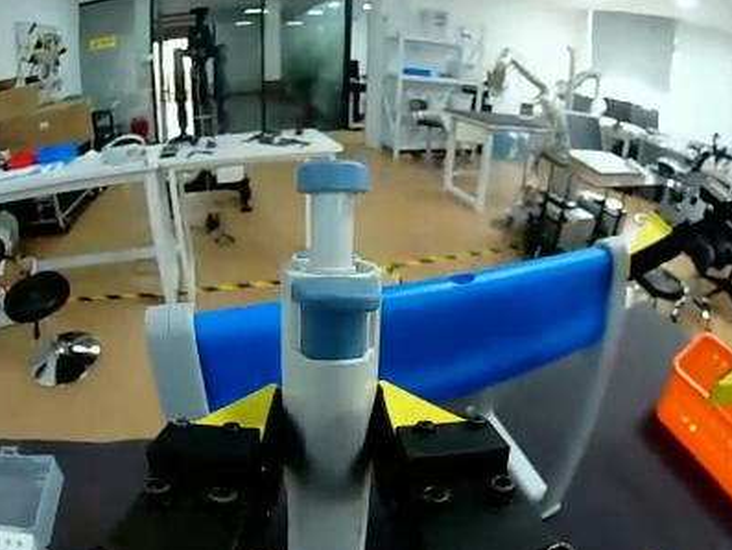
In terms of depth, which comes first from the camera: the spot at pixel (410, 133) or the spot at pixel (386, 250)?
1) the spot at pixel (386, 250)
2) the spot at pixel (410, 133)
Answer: 1)
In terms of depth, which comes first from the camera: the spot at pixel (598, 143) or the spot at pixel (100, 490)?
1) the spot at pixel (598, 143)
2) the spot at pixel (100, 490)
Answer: 2)
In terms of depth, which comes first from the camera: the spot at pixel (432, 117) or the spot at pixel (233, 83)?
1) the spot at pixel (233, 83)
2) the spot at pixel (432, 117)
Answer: 2)
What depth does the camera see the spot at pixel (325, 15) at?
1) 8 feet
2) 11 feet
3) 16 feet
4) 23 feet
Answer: 3)
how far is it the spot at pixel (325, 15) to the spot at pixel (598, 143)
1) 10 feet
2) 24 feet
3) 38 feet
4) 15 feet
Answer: 4)
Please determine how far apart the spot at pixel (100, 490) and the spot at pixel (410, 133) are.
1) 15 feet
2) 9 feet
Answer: 1)
